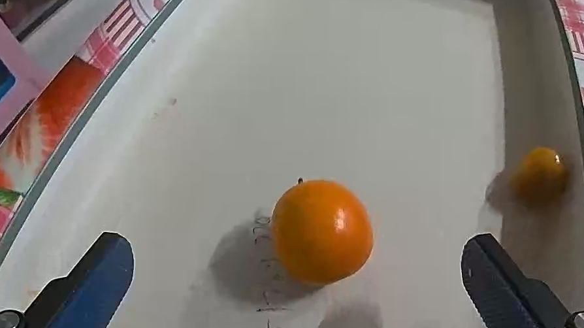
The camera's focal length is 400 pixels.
Between the white tray and the orange located at 319,223, the object deeper in the scene is the white tray.
The width of the orange located at 319,223 is 33 mm.
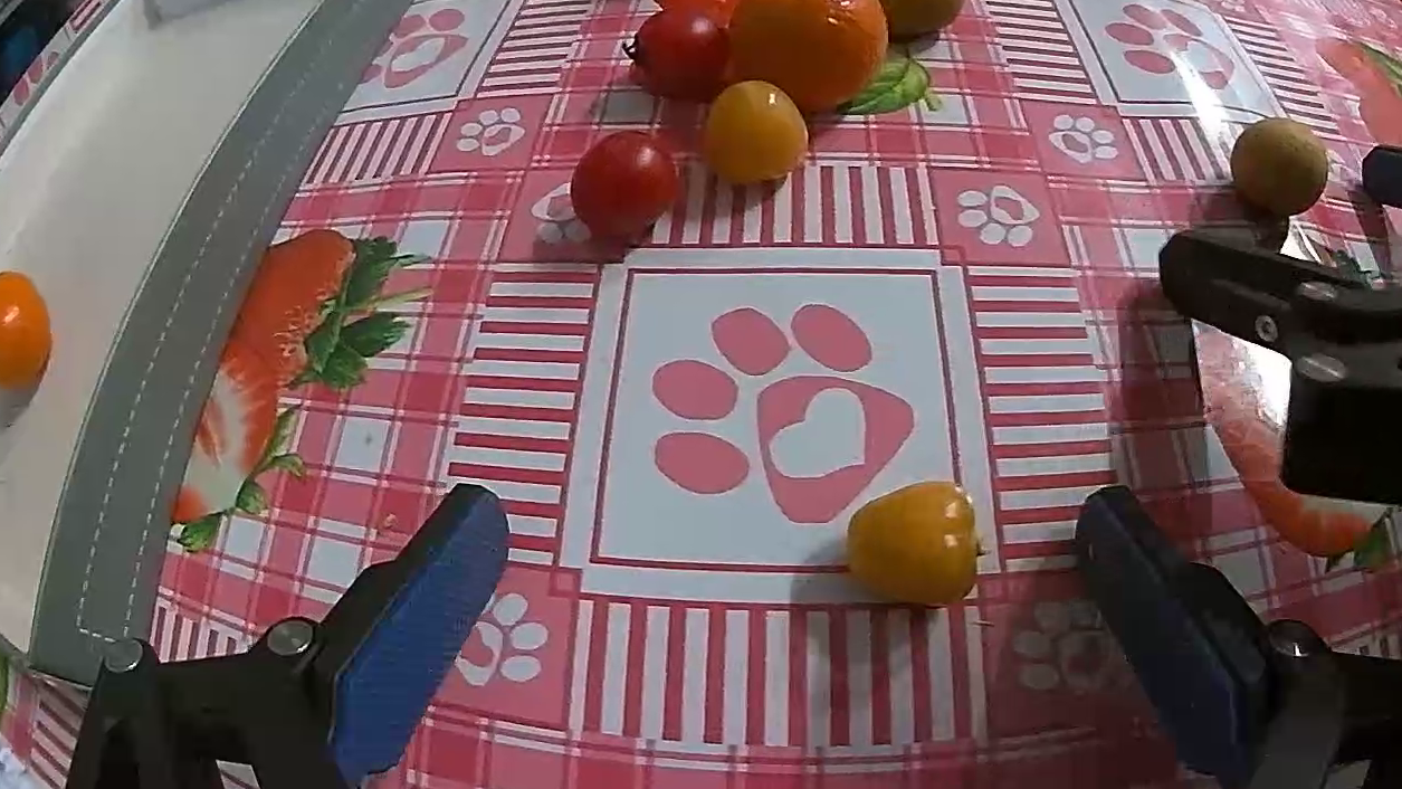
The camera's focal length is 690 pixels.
The width of the yellow tomato located at 755,135 is 23 mm.
